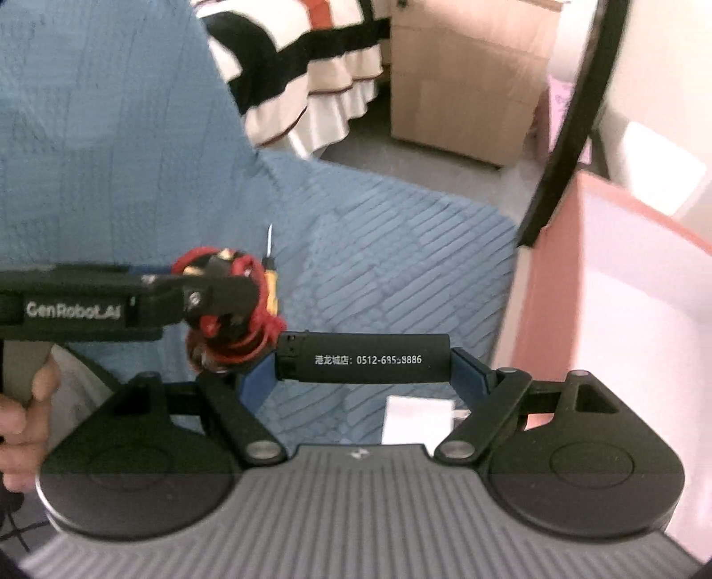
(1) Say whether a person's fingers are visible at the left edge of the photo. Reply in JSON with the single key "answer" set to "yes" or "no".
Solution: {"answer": "yes"}
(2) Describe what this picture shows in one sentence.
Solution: A gripper holds a black object printed with white text above a blue quilted cover, with another gripper at the left and a pink-and-white container at the right.
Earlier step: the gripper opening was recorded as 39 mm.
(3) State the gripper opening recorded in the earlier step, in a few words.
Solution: 39 mm
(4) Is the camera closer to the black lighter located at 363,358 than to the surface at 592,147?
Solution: Yes.
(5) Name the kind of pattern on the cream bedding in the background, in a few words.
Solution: Bold black stripes
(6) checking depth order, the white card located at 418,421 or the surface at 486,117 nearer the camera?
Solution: The white card located at 418,421.
